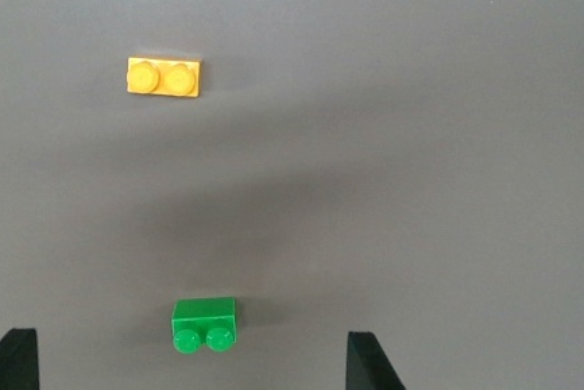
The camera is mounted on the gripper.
Which side edge of the image, right or left, would the green two-stud brick at (204, 325) reach first if pushed sideways along the shortest route out?
left
Suppose the photo is turned upside down. Does the green two-stud brick at (204, 325) end up nearer the bottom than the yellow block at (166, 76)?
no
